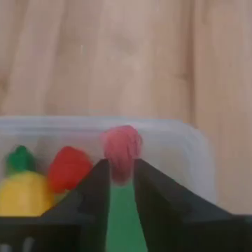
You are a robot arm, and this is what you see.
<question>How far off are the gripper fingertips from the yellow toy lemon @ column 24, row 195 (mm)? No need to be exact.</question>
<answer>82 mm.</answer>
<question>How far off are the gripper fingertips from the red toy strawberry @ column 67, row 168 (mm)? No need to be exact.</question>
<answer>63 mm.</answer>
